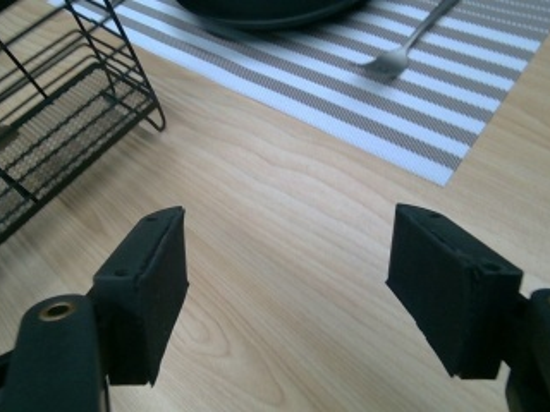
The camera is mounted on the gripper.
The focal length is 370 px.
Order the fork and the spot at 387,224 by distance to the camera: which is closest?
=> spot at 387,224
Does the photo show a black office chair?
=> No
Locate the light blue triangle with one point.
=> No light blue triangle in this image
